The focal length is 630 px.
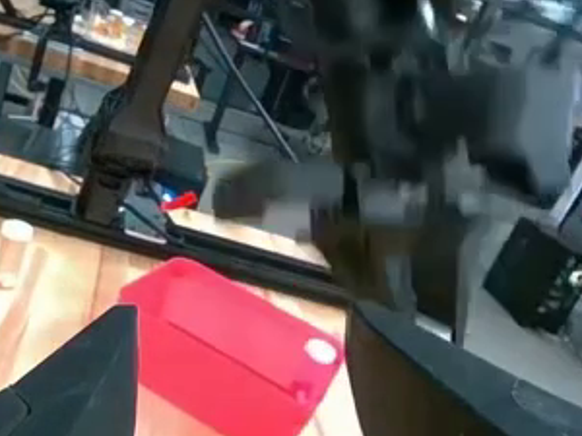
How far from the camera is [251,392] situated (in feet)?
1.577

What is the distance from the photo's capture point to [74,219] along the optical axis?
69.8 cm

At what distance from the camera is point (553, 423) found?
71 millimetres

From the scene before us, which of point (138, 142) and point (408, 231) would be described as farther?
point (138, 142)

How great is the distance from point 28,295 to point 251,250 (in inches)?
12.67

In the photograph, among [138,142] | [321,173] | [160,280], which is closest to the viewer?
[321,173]

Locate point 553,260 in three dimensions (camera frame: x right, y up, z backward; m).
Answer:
(1.321, -0.220, -3.454)

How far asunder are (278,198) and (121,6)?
1.815 m

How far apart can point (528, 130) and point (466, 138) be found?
0.024m

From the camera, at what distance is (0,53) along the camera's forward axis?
1534 millimetres

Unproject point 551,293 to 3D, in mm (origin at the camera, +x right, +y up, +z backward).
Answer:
(1308, -388, -3440)

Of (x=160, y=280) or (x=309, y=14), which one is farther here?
(x=160, y=280)

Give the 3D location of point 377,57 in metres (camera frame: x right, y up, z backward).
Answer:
(0.037, 0.071, -0.289)

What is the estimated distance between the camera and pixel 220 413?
495 mm

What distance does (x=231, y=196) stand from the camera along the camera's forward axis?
26.1cm

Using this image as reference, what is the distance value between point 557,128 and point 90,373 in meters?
0.244

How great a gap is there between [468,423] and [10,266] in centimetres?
55.5

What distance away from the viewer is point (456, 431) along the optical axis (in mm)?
79

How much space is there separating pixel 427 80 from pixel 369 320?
0.204 meters

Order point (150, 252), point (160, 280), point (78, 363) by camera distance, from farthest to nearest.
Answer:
point (150, 252) → point (160, 280) → point (78, 363)

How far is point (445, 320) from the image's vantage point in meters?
0.317

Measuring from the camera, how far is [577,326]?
12.169ft

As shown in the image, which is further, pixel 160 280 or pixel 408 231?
pixel 160 280
